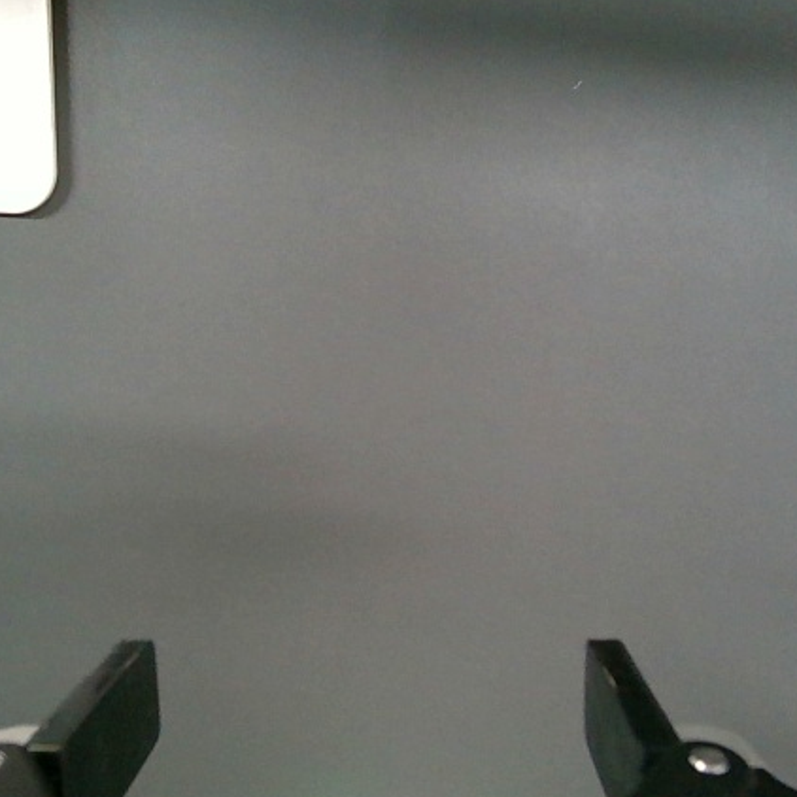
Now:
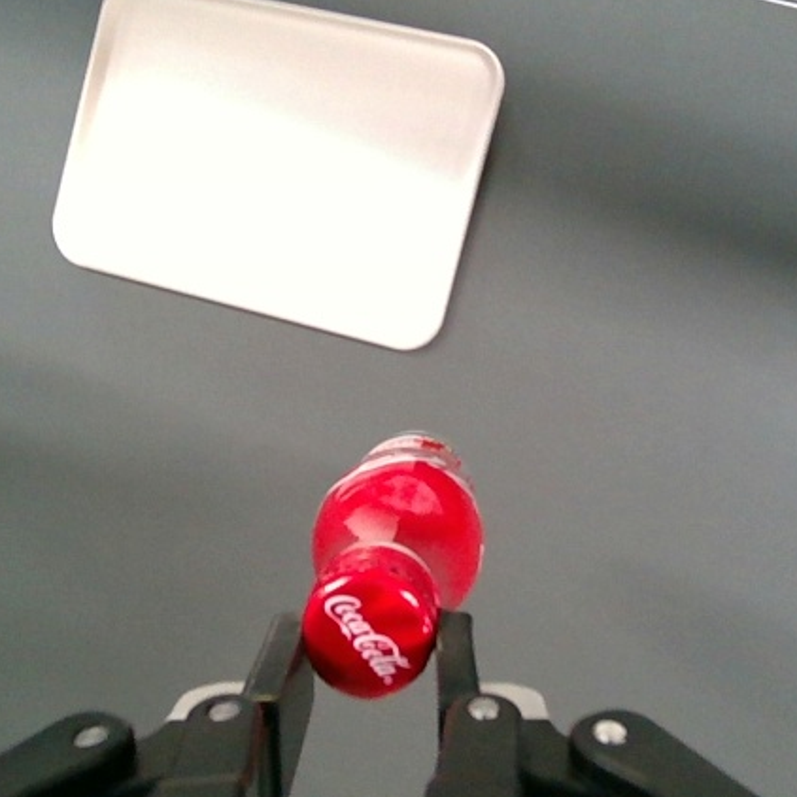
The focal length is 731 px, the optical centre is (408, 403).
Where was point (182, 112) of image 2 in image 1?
out of view
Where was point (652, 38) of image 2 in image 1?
out of view
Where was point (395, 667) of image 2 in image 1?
moved
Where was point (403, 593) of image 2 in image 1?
moved
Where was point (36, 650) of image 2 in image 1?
out of view
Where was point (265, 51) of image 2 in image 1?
out of view
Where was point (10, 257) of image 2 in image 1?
out of view
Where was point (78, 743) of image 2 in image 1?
on the gripper
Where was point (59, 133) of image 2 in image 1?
out of view
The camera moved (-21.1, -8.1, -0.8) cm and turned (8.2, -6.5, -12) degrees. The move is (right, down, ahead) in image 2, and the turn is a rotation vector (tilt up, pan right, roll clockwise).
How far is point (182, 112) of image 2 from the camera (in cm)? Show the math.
Same point in image 1: out of view, so can't triangulate
Estimated depth ~ 61.8 cm
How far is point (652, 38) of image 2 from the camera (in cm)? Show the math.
Same point in image 1: out of view, so can't triangulate
Estimated depth ~ 55.9 cm
